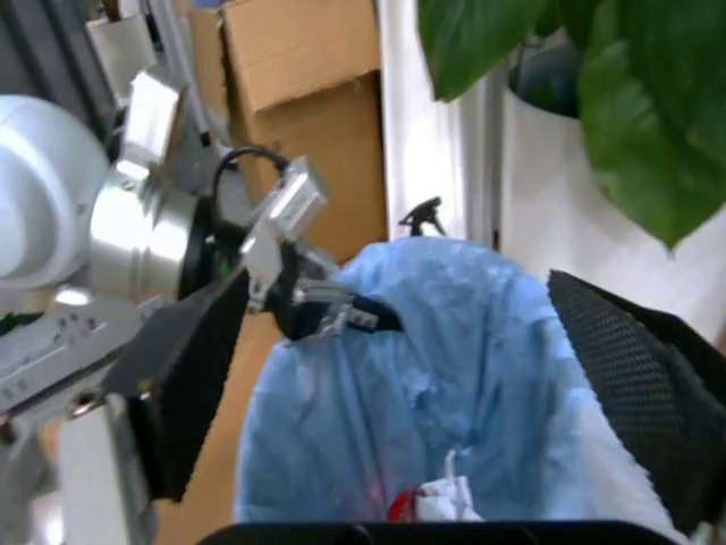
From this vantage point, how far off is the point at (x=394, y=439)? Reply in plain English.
Somewhere near 38.9 centimeters.
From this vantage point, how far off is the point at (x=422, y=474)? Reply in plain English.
Somewhere near 40.7 centimeters.
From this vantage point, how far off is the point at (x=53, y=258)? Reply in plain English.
Somewhere near 23.1 centimeters.
